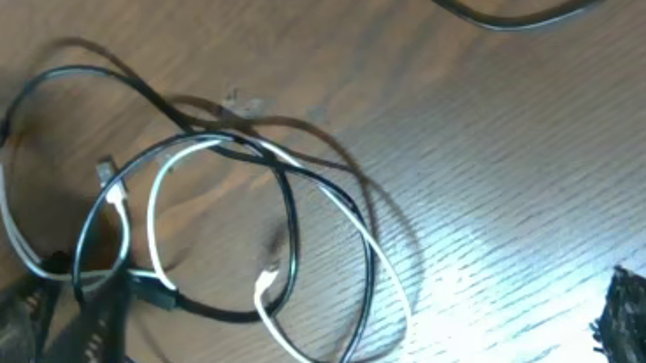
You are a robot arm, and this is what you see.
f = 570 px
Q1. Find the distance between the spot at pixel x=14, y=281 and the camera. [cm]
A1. Approximately 41.5 cm.

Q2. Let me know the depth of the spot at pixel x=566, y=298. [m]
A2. Approximately 0.316 m.

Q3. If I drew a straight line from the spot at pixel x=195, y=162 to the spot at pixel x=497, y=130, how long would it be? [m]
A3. Approximately 0.178 m.

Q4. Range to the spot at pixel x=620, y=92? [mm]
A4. Approximately 273 mm.

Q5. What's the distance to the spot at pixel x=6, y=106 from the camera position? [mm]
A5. Approximately 376 mm.

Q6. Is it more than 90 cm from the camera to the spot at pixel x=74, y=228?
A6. No.

